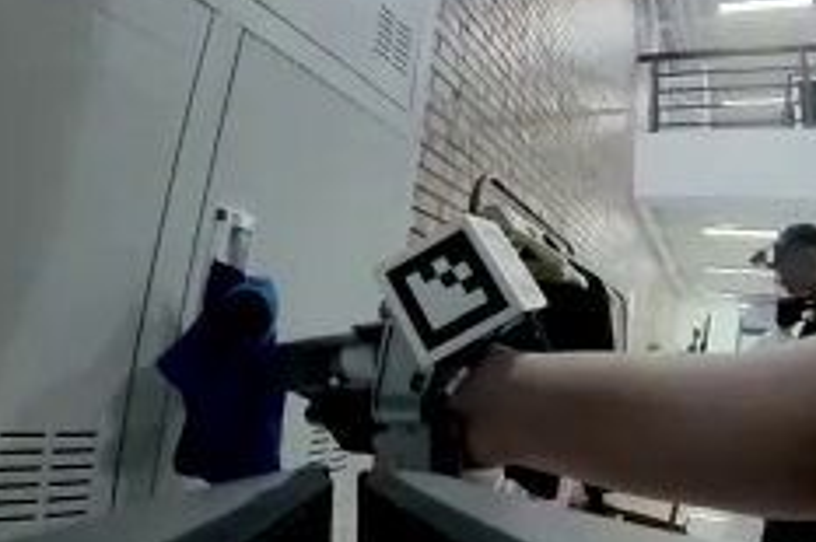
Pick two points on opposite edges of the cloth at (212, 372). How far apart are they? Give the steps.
Actual size ≈ 7.4 cm
Endpoints: (166, 376), (275, 368)
Size in pixels = √((275 - 166)² + (376 - 368)²) = 109 px
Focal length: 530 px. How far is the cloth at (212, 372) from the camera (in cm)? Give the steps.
Distance = focal length · actual size / size in pixels = 530 · 7.4 / 109 = 36.0 cm
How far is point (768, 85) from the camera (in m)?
3.77
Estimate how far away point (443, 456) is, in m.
0.29
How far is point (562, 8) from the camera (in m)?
2.63
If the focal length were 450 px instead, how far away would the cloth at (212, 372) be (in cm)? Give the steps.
Distance = focal length · actual size / size in pixels = 450 · 7.4 / 109 = 30.6 cm
